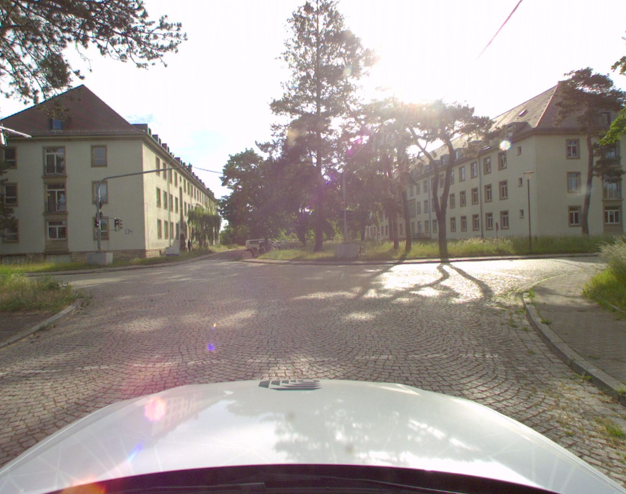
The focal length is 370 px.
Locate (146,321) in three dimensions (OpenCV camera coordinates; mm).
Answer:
(-3299, 1447, 7100)

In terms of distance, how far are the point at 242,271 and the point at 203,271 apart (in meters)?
2.52

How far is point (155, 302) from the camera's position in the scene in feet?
31.8

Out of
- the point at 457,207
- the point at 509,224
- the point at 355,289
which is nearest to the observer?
the point at 355,289

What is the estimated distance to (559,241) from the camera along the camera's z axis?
1079 inches

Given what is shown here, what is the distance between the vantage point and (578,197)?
1617 inches

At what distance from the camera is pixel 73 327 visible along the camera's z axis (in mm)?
6829

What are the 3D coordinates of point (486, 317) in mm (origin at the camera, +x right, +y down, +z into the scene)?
(3281, 1320, 7481)

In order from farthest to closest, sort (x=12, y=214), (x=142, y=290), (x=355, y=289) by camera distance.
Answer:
(x=12, y=214) > (x=142, y=290) > (x=355, y=289)

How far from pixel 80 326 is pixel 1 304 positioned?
2951 mm

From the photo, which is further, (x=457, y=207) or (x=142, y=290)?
(x=457, y=207)

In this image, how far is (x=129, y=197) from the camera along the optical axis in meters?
34.5

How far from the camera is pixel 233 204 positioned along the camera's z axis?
44.7 m

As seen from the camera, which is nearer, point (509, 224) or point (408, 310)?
point (408, 310)

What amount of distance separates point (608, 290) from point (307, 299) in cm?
648

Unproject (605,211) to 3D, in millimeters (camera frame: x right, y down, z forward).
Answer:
(30243, -3763, 41564)

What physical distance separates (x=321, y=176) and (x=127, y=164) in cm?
1871

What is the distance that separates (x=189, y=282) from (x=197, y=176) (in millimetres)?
60937

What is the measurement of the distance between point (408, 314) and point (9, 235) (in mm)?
40054

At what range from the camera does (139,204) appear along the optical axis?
1365 inches

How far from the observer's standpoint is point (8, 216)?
3086 cm

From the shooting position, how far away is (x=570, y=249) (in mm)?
26388
